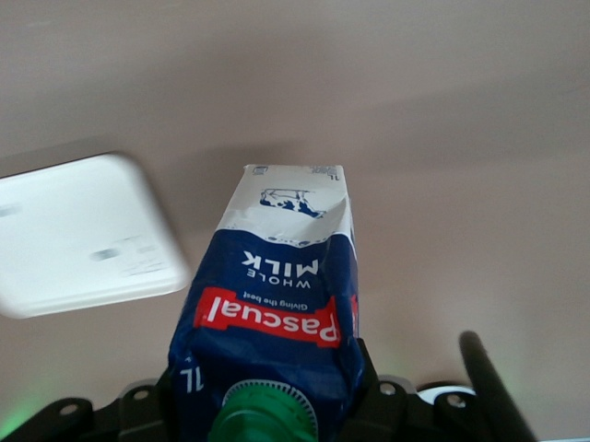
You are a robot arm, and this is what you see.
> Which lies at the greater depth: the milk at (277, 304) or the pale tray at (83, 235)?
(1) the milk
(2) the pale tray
2
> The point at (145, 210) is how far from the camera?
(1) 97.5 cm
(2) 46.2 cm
2
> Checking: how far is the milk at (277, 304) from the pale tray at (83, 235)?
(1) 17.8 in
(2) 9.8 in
1
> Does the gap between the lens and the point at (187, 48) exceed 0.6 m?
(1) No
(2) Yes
1
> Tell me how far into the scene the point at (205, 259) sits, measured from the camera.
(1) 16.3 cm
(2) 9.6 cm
1
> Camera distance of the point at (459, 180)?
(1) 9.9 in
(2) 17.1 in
2
